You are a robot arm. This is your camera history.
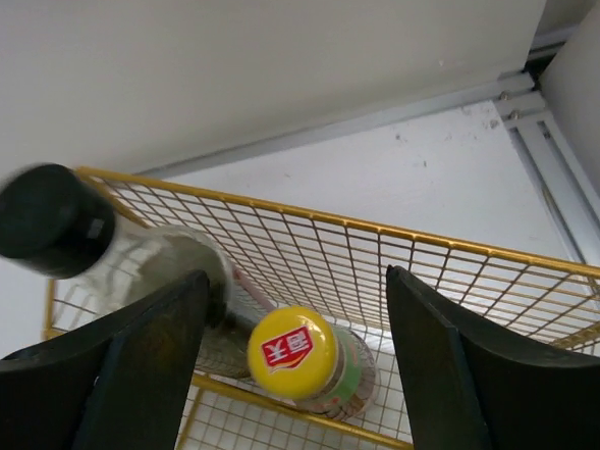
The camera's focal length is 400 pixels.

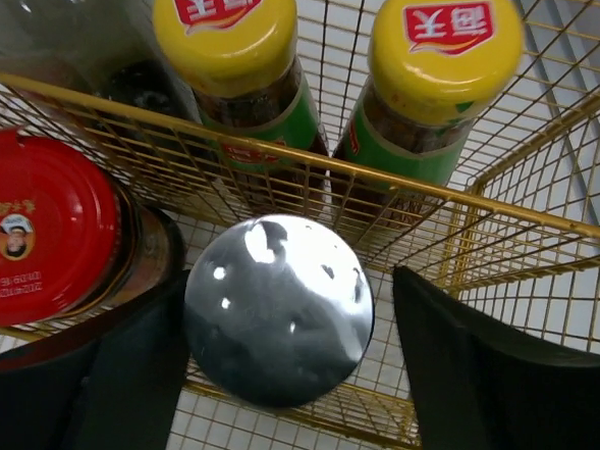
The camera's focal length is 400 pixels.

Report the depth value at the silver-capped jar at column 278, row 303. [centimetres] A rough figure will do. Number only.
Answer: 11
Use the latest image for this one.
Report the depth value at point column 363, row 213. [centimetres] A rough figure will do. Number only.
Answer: 16
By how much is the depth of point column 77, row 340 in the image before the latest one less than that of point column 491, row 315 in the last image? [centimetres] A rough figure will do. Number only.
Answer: 20
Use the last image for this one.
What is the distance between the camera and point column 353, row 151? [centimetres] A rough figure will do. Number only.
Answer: 13
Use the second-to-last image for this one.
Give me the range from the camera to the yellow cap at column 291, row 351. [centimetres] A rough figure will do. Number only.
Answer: 15
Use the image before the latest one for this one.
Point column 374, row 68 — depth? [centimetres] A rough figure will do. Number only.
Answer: 44
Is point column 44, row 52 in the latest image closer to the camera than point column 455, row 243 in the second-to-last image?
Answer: yes
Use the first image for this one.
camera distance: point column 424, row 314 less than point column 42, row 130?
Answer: yes
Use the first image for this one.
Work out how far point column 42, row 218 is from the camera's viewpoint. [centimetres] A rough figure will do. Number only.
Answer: 12
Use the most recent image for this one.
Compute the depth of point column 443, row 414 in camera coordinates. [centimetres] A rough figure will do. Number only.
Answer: 9
